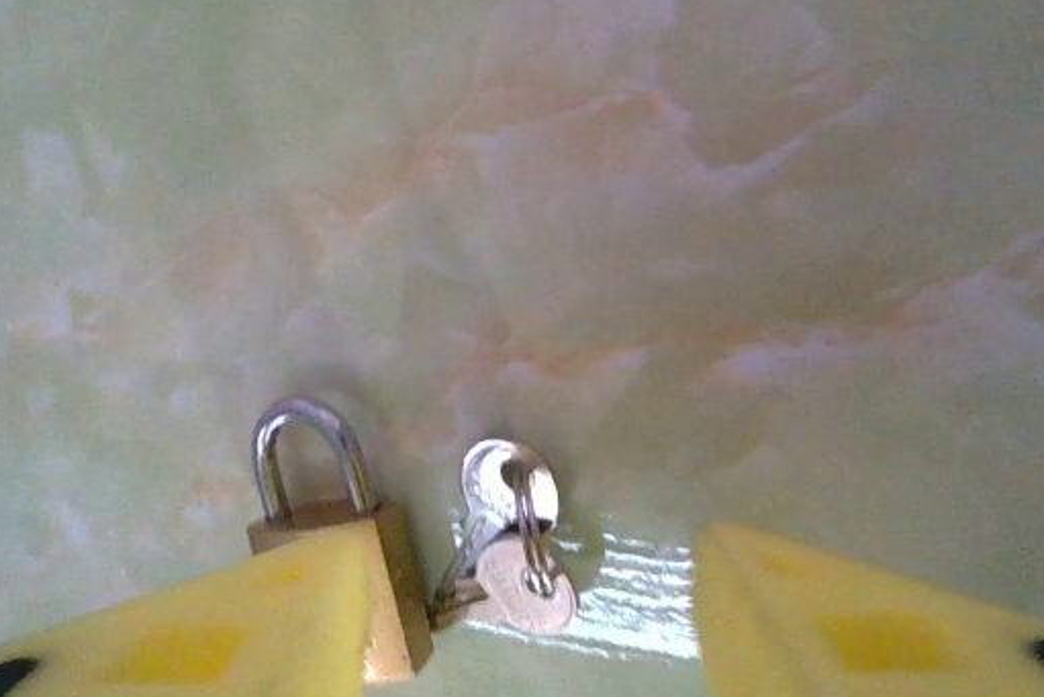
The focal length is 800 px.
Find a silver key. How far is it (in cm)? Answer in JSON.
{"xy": [513, 606], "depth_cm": 11.6}
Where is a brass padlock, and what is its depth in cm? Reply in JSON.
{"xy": [399, 642], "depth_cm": 11.3}
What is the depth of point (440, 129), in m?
0.11
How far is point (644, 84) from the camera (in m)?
0.10
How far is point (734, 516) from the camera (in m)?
0.10
